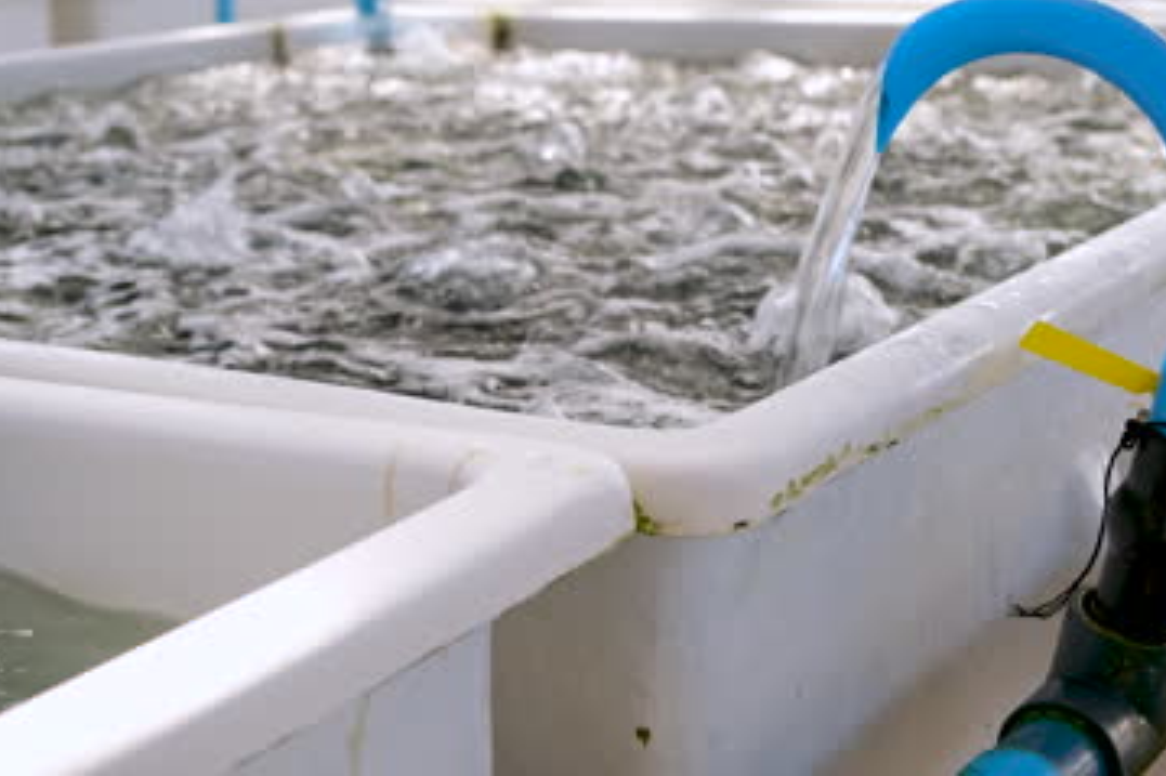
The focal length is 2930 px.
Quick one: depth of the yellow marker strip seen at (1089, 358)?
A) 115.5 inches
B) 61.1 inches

B)

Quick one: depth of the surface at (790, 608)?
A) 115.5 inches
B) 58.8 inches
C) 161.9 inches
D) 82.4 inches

B)

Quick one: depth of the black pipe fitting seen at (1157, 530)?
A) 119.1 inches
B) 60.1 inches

B)

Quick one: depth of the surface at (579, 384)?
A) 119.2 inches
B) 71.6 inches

B)

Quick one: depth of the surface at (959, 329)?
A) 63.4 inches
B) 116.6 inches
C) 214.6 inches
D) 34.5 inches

A)

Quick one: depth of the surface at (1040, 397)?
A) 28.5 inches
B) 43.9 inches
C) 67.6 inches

C)

